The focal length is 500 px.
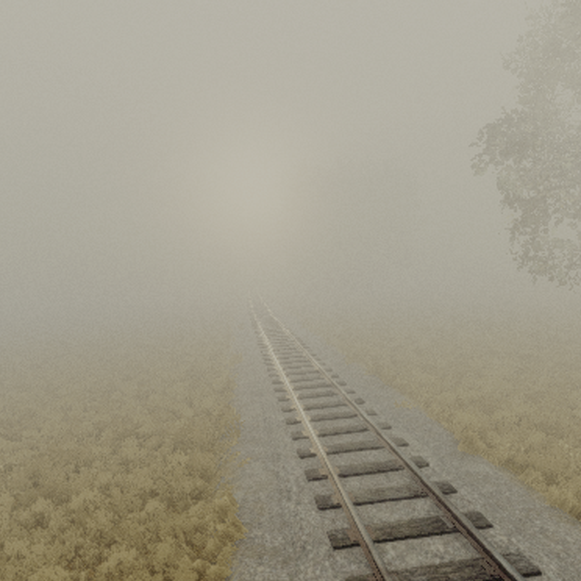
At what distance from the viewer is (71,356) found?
1178 inches

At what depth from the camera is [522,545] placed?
6.87 meters

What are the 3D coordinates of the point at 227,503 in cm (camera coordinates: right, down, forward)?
(-116, 395, 891)

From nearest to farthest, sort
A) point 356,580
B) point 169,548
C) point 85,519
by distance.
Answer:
point 356,580 < point 169,548 < point 85,519

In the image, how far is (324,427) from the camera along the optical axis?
41.9 ft

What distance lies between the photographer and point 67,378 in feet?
73.4

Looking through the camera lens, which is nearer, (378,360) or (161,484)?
(161,484)

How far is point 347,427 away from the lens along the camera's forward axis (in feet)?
40.9

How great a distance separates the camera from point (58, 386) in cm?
2285

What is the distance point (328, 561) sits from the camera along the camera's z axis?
6.83 metres

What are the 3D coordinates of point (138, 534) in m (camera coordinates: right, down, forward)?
(-2.70, 4.36, 8.56)

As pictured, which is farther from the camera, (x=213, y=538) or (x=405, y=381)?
(x=405, y=381)

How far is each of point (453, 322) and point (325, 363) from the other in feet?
49.9

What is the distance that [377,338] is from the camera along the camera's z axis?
28083 millimetres

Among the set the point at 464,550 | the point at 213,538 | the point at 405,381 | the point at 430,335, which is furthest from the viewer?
the point at 430,335

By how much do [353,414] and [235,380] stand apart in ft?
26.3

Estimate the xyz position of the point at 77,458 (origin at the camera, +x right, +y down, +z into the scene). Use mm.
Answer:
(-5482, 4370, 12588)

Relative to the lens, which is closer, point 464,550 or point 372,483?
point 464,550

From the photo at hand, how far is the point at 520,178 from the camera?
69.3 ft

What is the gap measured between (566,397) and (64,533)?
45.1 feet
